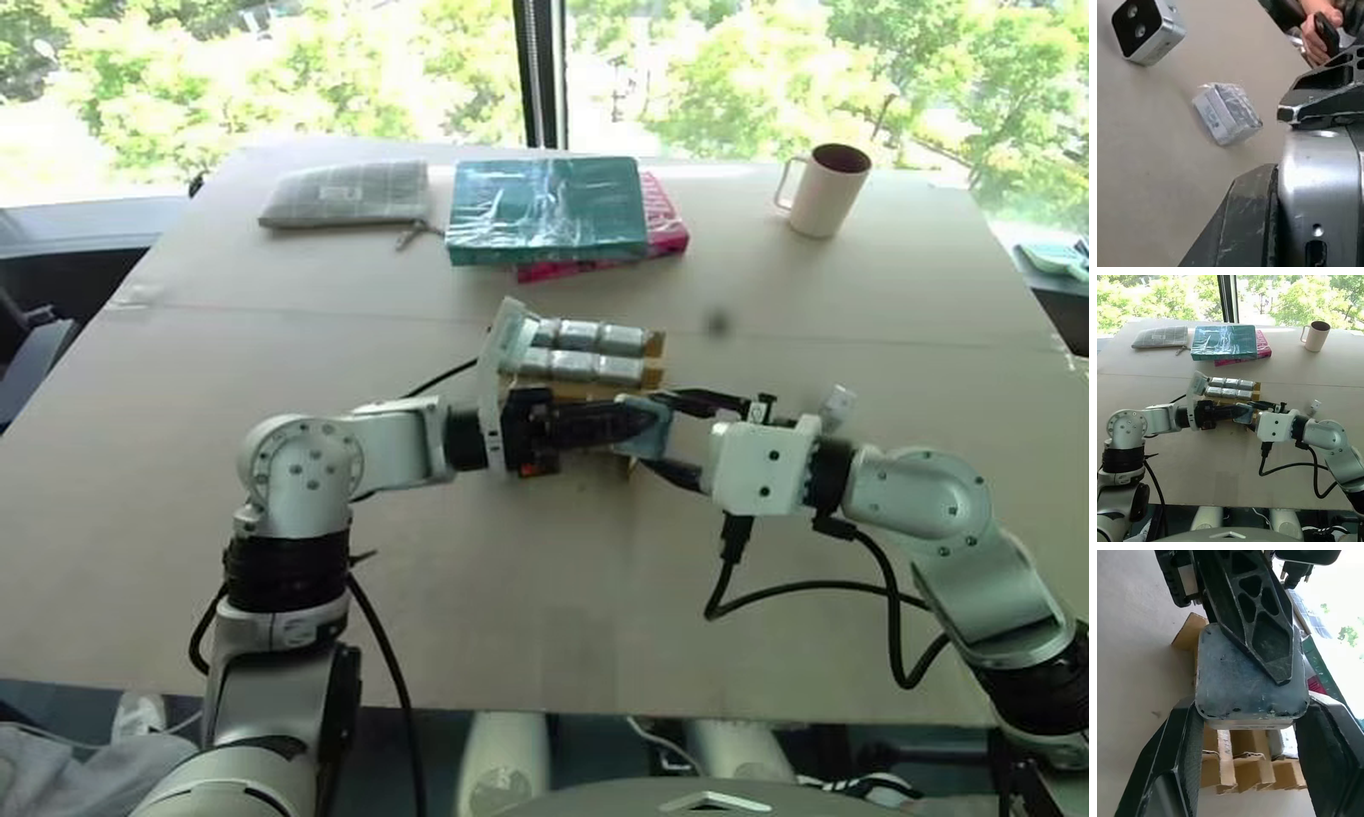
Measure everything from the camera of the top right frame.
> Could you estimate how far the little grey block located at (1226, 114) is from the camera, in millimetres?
335 millimetres
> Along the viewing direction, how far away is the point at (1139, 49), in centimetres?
31.2 centimetres
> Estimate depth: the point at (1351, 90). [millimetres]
101 millimetres
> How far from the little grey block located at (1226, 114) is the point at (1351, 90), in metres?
0.236 metres
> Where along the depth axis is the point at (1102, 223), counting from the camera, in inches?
8.7 inches
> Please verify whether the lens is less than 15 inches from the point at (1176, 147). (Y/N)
Y
